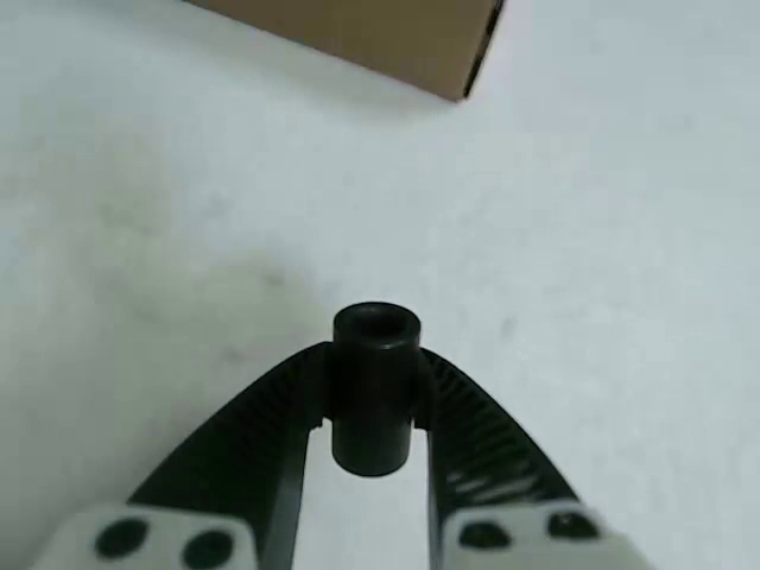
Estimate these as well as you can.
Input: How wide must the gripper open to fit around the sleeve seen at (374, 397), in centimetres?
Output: Maybe 2.4 centimetres.
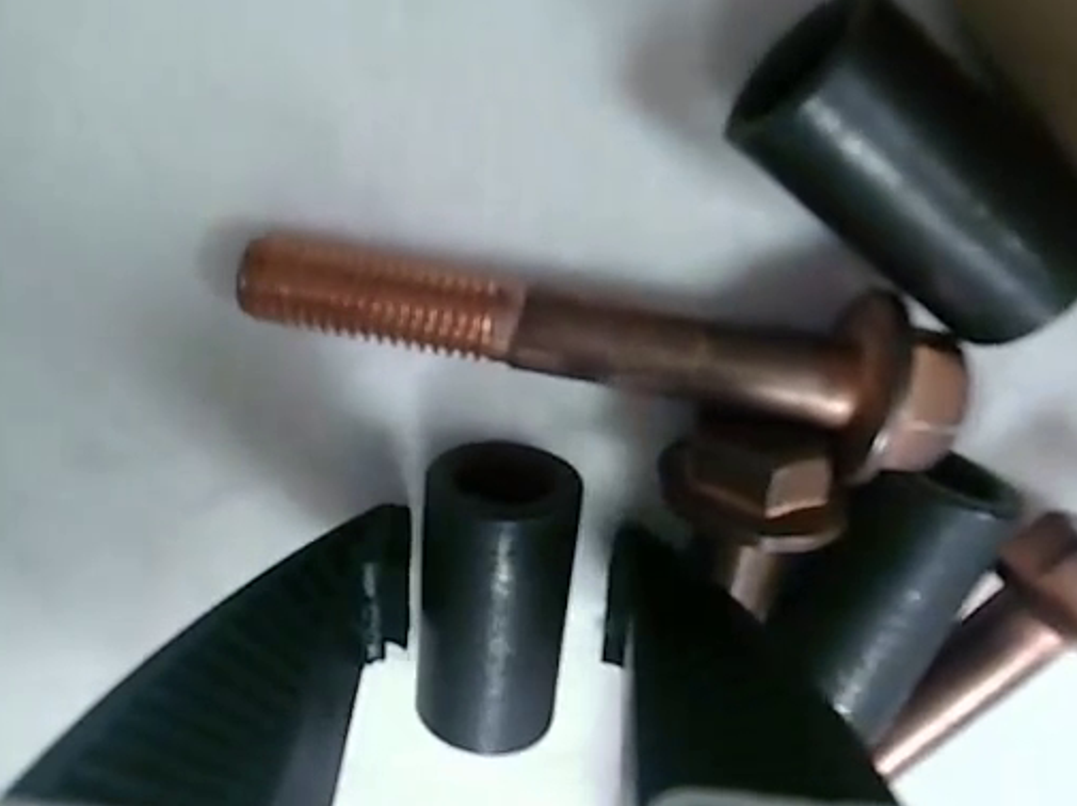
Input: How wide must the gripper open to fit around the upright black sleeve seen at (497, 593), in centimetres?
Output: Maybe 1.6 centimetres.
